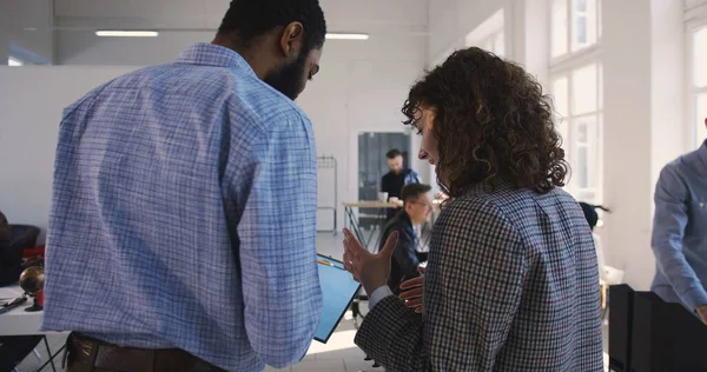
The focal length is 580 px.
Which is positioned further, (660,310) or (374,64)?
(374,64)

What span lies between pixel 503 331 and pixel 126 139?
0.70 m

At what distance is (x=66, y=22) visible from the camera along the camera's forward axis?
12.3 metres

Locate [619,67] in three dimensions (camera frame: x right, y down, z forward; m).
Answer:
(2.37, -1.06, 5.13)

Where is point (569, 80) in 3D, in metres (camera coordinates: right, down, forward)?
(2.56, -1.25, 6.81)

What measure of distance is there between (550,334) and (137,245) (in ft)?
2.33

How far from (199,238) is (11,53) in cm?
1201

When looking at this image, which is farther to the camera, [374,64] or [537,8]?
[374,64]

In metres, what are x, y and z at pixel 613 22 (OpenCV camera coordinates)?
(2.35, -1.48, 5.21)

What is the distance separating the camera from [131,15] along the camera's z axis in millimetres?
12438

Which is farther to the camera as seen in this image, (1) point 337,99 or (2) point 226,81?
(1) point 337,99

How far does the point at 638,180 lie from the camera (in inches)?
194

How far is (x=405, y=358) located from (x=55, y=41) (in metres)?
13.6

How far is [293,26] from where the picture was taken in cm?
110

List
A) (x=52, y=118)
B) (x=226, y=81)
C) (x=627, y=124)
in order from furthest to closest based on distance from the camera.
1. (x=52, y=118)
2. (x=627, y=124)
3. (x=226, y=81)

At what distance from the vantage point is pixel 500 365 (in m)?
1.00

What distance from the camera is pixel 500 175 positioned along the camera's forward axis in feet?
3.44

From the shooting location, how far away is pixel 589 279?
1093 millimetres

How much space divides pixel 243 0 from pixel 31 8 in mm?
12802

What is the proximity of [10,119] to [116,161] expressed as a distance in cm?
670

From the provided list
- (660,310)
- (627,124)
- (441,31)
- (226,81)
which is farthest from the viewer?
(441,31)

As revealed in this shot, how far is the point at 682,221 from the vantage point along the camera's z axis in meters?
2.33

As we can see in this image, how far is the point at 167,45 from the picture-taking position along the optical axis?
12.4 m
